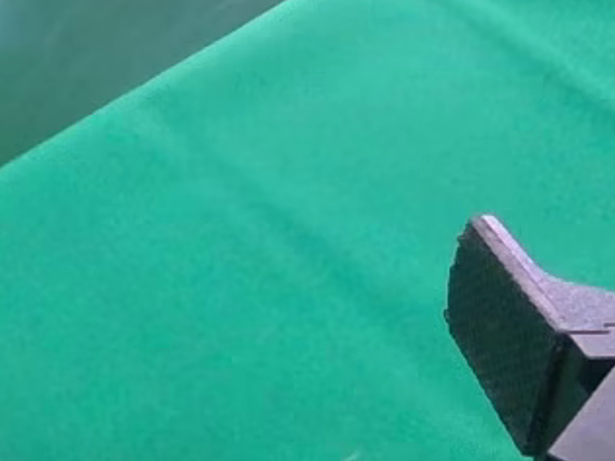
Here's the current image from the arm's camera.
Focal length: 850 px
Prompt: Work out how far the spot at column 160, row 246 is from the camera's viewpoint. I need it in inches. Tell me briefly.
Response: Somewhere near 22.0 in.

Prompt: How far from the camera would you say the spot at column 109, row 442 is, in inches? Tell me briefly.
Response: It's 19.5 in away.

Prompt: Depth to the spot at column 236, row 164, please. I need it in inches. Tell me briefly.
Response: The spot at column 236, row 164 sits about 23.6 in away.

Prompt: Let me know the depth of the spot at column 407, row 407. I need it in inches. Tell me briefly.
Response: It's about 22.0 in away.

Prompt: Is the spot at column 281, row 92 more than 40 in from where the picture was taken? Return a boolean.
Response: False

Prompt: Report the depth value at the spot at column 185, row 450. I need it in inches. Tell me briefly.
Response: Somewhere near 19.9 in.

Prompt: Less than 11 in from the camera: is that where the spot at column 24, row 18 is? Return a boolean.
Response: False

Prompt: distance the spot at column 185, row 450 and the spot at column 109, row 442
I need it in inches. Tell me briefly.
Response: Looks like 1.8 in.

